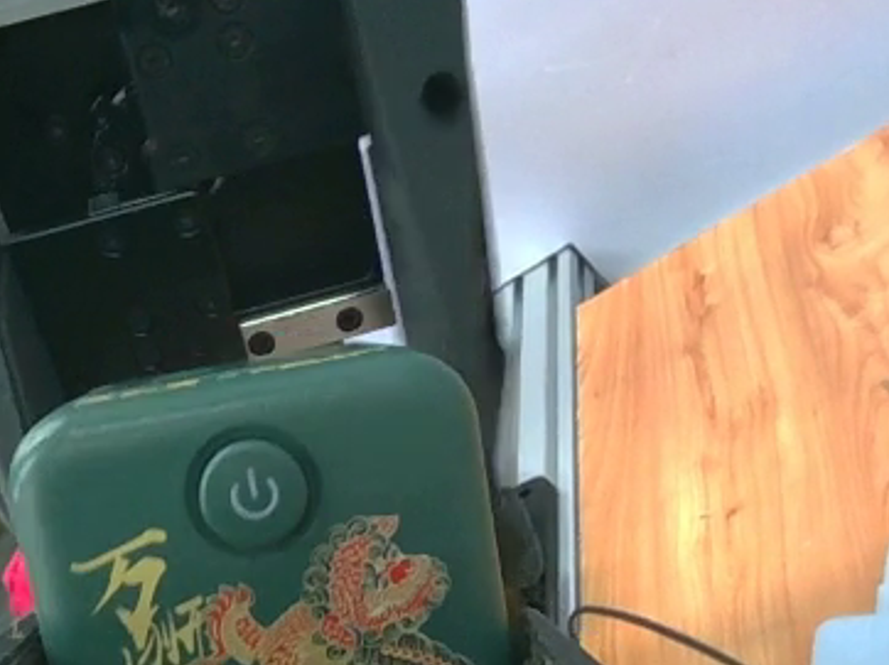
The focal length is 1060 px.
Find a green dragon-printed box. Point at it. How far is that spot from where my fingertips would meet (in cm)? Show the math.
Where the fingertips would meet: pixel (291, 625), depth ≈ 14.9 cm
Green dragon-printed box: pixel (254, 518), depth ≈ 12.4 cm
Ahead = object depth - fingertip depth = 12.4 - 14.9 = -2.5 cm
Right of the fingertips ≈ -0.3 cm
Down from the fingertips ≈ -1.6 cm
Straight-line distance = sqrt(ahead^2 + right^2 + down^2) = sqrt((-2.5)^2 + (-0.3)^2 + (-1.6)^2) = 3.0 cm
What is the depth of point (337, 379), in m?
0.12
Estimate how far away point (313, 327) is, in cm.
22.2
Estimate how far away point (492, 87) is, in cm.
65.7
